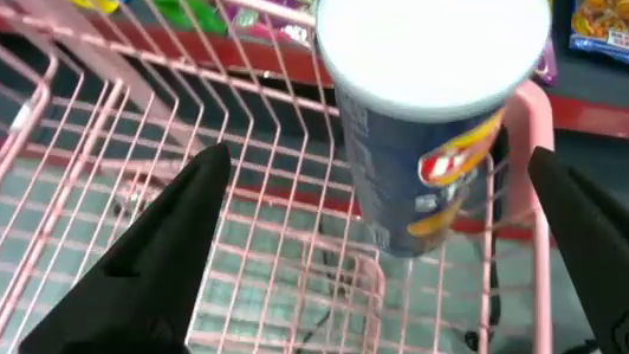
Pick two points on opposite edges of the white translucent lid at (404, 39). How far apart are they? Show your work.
True size ~ 6.9 cm
Endpoints: (318, 39), (545, 39)
Size in pixels = 545 - 318 = 227 px
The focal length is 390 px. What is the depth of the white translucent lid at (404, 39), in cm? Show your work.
Depth = focal length * true size / size in pixels = 390 * 6.9 / 227 = 11.9 cm
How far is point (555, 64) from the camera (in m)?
0.49
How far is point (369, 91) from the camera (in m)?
0.11
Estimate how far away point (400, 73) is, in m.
0.11
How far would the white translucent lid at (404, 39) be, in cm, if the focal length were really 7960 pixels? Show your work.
Depth = focal length * true size / size in pixels = 7960 * 6.9 / 227 = 242.0 cm
